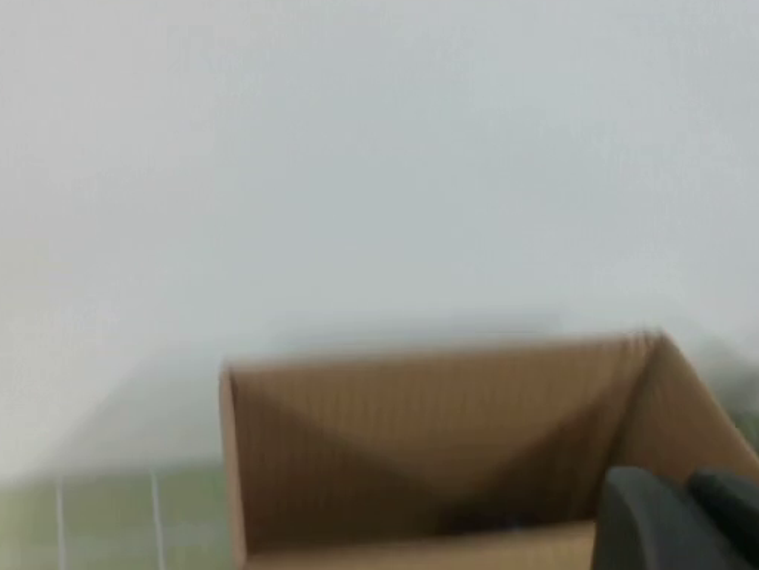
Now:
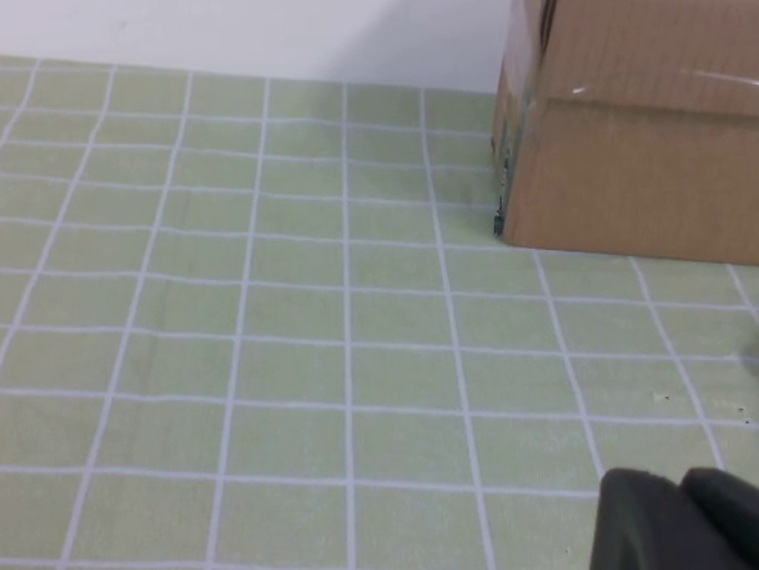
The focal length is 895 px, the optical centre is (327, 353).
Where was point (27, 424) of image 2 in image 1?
out of view
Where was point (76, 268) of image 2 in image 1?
out of view
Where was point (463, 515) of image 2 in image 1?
out of view
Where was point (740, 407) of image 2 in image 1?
out of view
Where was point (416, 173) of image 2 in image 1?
out of view
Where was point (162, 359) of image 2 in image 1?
out of view
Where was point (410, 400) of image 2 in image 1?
out of view
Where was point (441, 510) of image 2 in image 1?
out of view
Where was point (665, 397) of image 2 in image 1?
out of view
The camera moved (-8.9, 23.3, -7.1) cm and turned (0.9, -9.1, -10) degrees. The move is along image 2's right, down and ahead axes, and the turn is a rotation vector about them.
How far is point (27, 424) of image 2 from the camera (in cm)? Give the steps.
Match in image 1: out of view, so can't triangulate
Estimated depth ≈ 36.1 cm
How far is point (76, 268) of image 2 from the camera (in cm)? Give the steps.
Match in image 1: out of view, so can't triangulate
Estimated depth ≈ 43.9 cm
